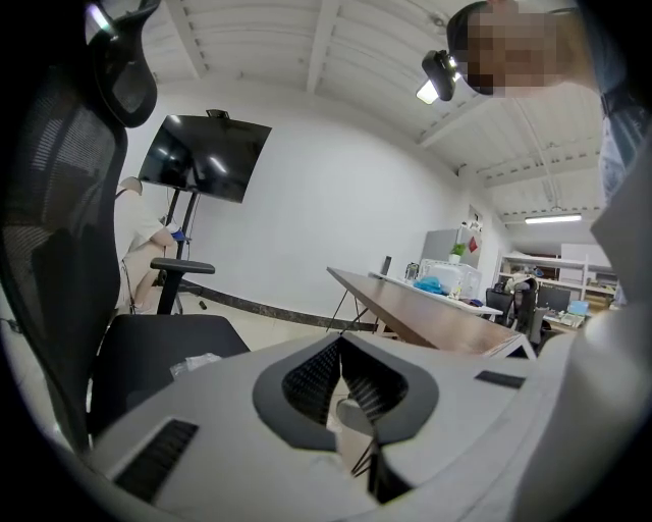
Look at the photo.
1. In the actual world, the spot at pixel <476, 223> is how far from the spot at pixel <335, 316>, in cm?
Best guess: 251.7 cm.
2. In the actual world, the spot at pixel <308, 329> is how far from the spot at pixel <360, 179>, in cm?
Best guess: 164.4 cm.
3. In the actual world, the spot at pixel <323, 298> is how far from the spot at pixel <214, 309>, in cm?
Best guess: 105.4 cm.
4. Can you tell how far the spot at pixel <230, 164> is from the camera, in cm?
It's about 91.6 cm away.
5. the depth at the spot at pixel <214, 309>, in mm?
About 1139 mm from the camera.
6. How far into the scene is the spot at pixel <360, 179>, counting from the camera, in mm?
Approximately 1541 mm.
